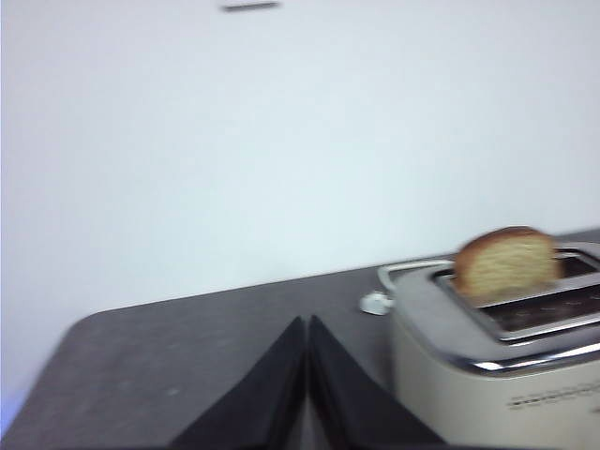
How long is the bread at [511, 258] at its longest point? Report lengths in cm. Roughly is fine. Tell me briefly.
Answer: Taking its longest dimension, the bread at [511, 258] measures about 10 cm.
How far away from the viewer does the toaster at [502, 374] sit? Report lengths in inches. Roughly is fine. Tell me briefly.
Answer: The estimated depth of the toaster at [502, 374] from the camera is 12 in.
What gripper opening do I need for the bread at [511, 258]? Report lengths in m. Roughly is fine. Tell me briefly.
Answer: The bread at [511, 258] has a width of 0.06 m.
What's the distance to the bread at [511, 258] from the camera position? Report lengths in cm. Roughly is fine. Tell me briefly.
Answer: Measured from the camera, the bread at [511, 258] is 39 cm away.
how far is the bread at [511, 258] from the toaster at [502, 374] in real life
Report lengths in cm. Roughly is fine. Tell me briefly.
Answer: The toaster at [502, 374] and the bread at [511, 258] sit about 13 cm from each other.
